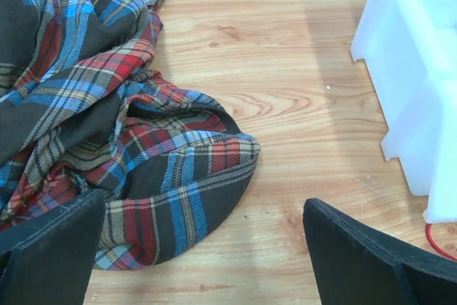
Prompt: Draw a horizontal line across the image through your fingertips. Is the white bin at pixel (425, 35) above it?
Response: yes

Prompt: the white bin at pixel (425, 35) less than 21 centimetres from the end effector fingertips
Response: yes

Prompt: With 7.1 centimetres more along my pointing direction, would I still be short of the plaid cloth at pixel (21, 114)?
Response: no

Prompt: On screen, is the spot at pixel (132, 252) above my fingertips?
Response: no

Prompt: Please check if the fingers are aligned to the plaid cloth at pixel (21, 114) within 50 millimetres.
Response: no

